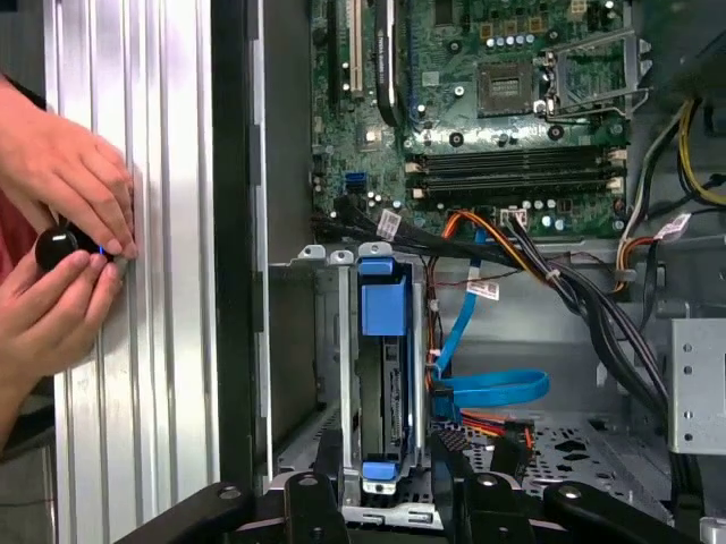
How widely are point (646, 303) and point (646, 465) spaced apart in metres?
0.10

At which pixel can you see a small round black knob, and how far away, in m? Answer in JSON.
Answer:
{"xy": [57, 248], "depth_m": 0.400}

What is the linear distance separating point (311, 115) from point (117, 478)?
1.331 ft

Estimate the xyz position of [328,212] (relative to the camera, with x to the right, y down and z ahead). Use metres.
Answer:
(-0.027, -0.055, 0.381)

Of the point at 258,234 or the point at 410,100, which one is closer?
the point at 258,234

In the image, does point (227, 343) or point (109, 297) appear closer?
point (227, 343)

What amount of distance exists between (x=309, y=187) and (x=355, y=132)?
2.43 inches

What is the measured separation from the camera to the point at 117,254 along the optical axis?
42.1 centimetres

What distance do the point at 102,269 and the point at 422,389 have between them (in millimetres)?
333

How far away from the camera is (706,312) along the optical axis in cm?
23.4

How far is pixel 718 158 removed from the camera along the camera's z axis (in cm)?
33.2

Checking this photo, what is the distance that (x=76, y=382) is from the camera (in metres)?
0.46

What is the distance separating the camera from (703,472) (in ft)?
0.73

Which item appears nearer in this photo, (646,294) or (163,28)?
(646,294)

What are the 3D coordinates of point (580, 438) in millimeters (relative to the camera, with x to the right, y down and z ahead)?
(163, 119, 330)

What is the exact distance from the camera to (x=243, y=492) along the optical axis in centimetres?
10.5

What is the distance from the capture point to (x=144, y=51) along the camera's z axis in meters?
0.44

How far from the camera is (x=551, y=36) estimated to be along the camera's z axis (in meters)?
0.34
